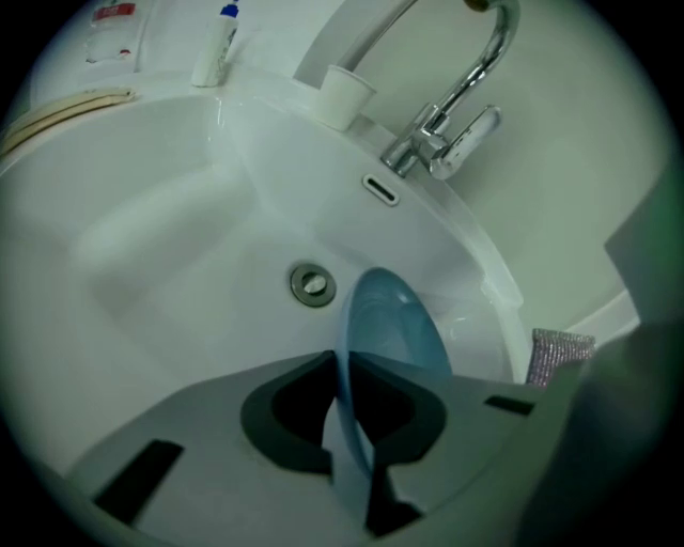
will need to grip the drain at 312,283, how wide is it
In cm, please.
~6.4 cm
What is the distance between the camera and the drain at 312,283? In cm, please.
~21.4 cm
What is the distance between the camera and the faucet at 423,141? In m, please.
~0.152 m
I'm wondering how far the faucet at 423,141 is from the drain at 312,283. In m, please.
~0.233 m
